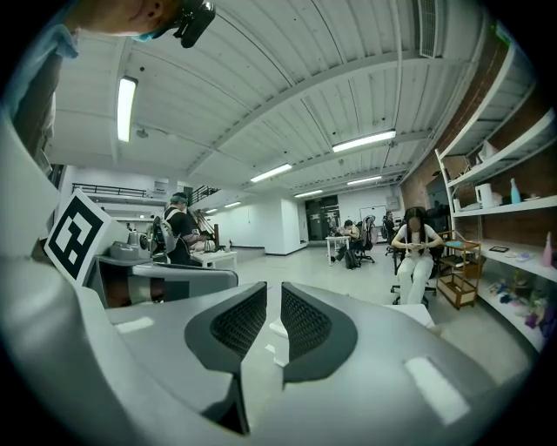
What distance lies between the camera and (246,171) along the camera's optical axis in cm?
359.8

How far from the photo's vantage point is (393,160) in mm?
3039

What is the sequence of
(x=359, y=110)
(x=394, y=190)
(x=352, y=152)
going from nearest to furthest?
(x=359, y=110) → (x=352, y=152) → (x=394, y=190)

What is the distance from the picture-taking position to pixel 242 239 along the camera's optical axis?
5812 mm

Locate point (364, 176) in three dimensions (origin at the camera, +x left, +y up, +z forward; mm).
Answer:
(-2974, 1508, 3949)

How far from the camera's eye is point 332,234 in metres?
3.300

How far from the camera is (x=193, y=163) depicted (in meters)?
2.758

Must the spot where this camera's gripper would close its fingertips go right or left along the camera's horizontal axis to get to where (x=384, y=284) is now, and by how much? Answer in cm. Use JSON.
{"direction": "right", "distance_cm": 171.2}

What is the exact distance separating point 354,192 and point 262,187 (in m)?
3.652

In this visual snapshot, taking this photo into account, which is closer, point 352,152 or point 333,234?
point 352,152

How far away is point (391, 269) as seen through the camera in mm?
2102

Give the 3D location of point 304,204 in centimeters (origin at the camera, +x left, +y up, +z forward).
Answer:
(-115.2, 69.6, 562.3)

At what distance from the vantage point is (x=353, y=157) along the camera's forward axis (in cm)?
305.5

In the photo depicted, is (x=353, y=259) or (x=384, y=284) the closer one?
(x=384, y=284)

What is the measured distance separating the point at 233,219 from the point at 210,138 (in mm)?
4331

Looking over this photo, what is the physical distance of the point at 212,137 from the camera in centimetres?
202.5

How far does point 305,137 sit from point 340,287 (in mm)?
2800

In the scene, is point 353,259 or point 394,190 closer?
point 353,259

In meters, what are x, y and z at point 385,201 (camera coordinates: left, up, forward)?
(-4.147, 0.715, 4.212)

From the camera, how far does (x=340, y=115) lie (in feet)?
5.605

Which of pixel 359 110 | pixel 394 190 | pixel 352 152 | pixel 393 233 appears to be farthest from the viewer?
pixel 394 190

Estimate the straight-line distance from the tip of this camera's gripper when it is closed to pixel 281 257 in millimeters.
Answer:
4673

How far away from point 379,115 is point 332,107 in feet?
2.921

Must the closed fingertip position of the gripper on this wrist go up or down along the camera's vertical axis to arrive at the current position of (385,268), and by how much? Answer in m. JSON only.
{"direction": "down", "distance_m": 0.958}

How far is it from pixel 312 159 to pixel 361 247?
2502 mm

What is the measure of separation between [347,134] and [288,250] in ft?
13.494

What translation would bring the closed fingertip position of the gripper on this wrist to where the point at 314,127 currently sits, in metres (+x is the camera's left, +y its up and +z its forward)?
(-0.673, 1.716, 1.940)
